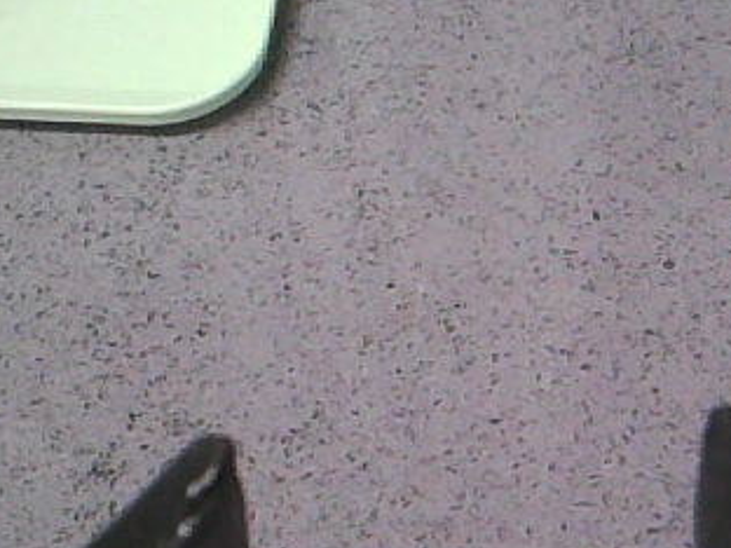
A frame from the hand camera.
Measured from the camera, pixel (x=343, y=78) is 38 cm away.
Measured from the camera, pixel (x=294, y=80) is 38 cm away.
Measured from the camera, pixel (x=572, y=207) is 35 cm away.
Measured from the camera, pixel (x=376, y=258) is 34 cm away.
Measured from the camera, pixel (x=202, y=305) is 34 cm away.
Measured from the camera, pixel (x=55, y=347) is 33 cm away.
